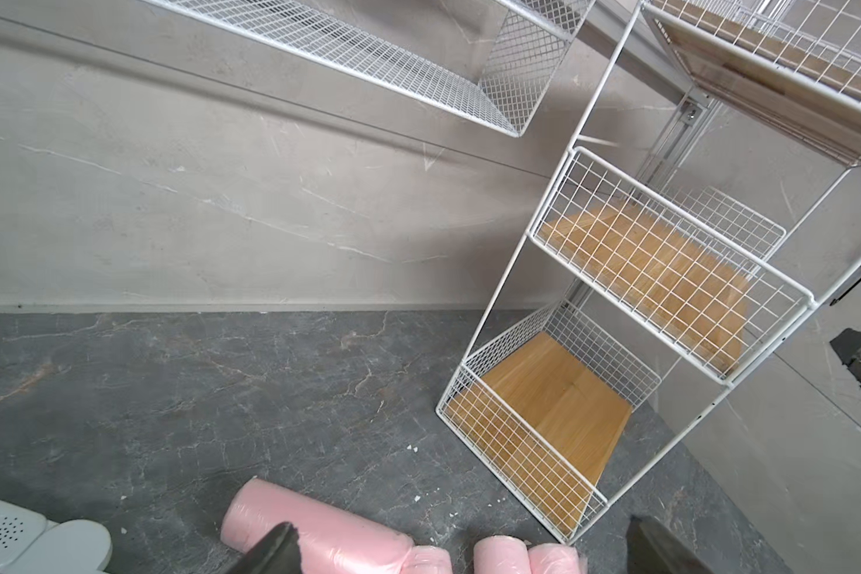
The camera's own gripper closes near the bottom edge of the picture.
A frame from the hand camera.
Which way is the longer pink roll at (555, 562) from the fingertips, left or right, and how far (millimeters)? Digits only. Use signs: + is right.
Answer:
78
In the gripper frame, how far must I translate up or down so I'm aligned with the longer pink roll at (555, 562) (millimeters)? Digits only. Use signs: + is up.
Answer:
-240
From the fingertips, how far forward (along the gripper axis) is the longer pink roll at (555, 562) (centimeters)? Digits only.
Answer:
15.6
